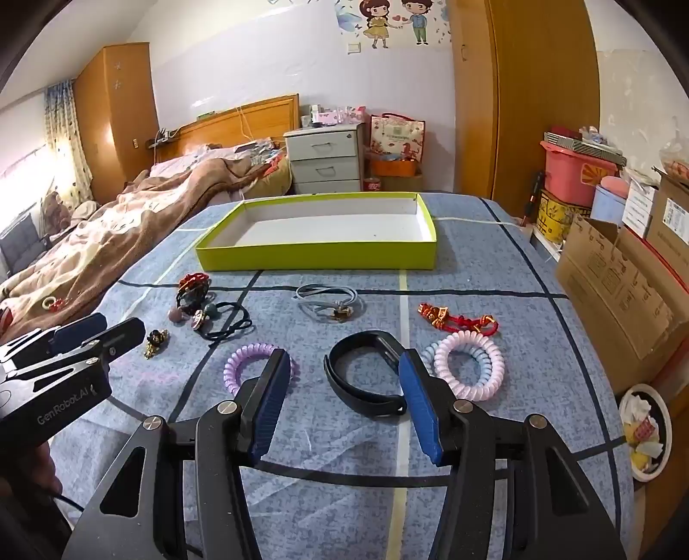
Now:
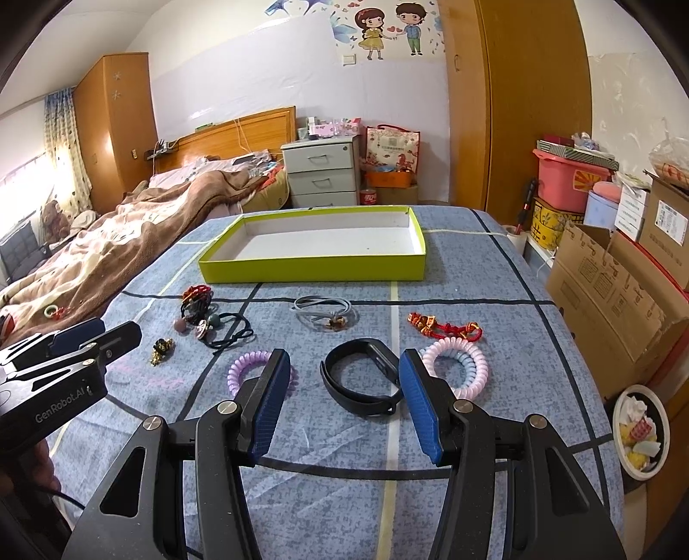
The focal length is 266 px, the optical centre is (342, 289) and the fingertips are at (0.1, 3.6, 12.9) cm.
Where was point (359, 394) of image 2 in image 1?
[366, 393]
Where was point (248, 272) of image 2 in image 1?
[248, 259]
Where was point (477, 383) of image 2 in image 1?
[494, 381]
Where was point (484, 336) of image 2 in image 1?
[499, 330]
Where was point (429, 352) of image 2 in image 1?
[443, 347]
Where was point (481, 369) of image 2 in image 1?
[496, 365]
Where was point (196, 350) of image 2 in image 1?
[191, 342]
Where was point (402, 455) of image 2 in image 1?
[413, 459]
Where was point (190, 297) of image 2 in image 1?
[186, 285]
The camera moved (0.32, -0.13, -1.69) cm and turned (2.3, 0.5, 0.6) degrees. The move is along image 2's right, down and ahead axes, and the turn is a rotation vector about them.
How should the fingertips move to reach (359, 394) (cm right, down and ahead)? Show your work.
Match in image 1: (366, 393)
Lens distortion: too large to triangulate
Depth ≈ 16.0 cm
Right of the camera ≈ 1.1 cm
Down from the camera ≈ 6.7 cm
Offset = (right, down, depth) - fingertips = (1.1, 6.7, 16.0) - (0.1, 3.6, 12.9) = (1.0, 3.1, 3.1) cm
Is that point where the fingertips would close? no
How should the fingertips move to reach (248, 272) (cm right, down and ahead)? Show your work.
Match in image 1: (248, 259)
Lens distortion: small
Without the rotation = (248, 259) rotated by (-2.3, -0.5, -0.6) degrees = (245, 271)
Disparity in x = 245 - 248 = -3 px, too small to triangulate
Depth ≈ 29.6 cm
Right of the camera ≈ -11.0 cm
Down from the camera ≈ -2.0 cm
Offset = (right, down, depth) - fingertips = (-11.0, -2.0, 29.6) - (0.1, 3.6, 12.9) = (-11.1, -5.6, 16.7) cm
Is that point where the fingertips would close? no
